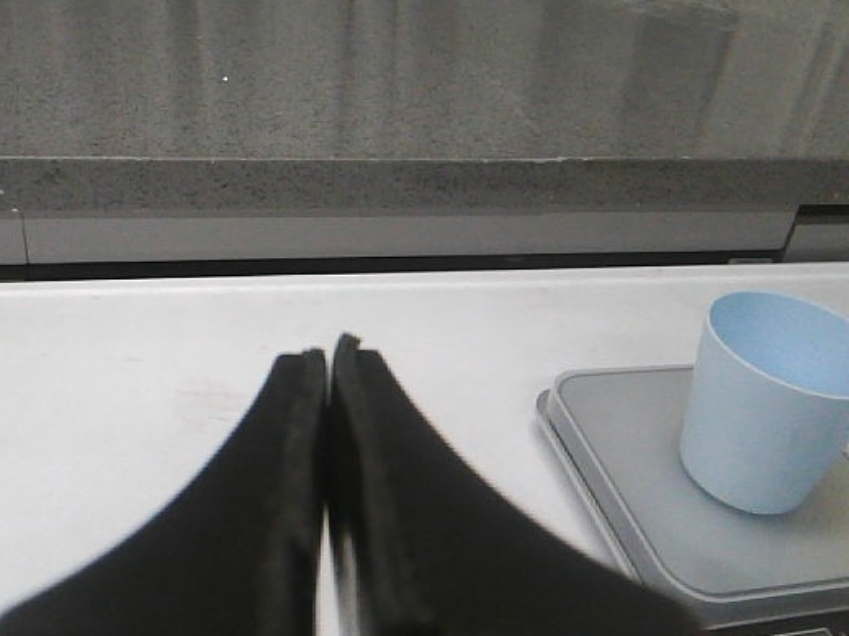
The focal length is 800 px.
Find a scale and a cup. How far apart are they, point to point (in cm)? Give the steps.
Scale: at (763, 581), depth: about 34.3 cm
Cup: at (768, 414), depth: about 34.0 cm
Gap across the image: about 7.2 cm
Depth gap = 34.3 - 34.0 = 0.3 cm
Total distance = sqrt(gap across the image^2 + depth gap^2) = sqrt(7.2^2 + 0.3^2) = 7.2 cm
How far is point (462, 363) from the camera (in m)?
0.515
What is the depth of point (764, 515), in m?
0.374
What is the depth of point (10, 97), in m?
0.604
